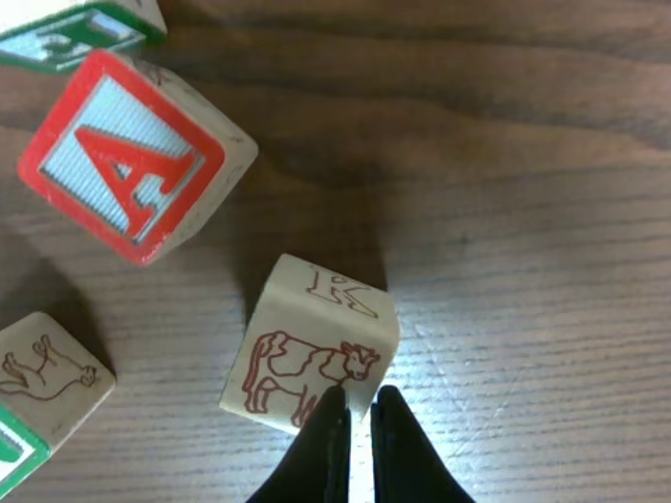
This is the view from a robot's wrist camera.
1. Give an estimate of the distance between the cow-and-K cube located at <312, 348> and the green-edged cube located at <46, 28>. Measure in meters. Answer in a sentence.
The green-edged cube located at <46, 28> lies at a distance from the cow-and-K cube located at <312, 348> of about 0.076 meters.
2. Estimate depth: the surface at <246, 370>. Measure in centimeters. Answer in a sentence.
The z-distance from the camera to the surface at <246, 370> is 9.3 centimeters.
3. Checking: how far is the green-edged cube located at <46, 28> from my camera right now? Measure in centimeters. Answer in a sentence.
The green-edged cube located at <46, 28> sits 8.3 centimeters from the camera.
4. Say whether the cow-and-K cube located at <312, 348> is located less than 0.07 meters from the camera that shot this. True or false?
false
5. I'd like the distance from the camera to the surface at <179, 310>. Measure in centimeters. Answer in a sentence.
Relative to the camera, the surface at <179, 310> sits at a depth of 12.4 centimeters.
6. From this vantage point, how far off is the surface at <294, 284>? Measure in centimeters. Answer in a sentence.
Seen from the camera, the surface at <294, 284> lies at a depth of 9.8 centimeters.
